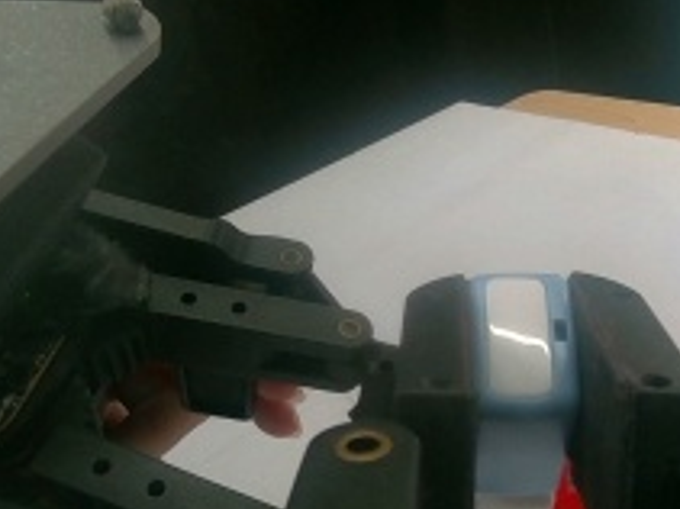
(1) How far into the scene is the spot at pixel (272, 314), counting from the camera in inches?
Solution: about 5.8 inches
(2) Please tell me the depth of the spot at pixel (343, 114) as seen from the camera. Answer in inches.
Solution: about 53.4 inches
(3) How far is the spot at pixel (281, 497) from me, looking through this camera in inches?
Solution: about 11.0 inches
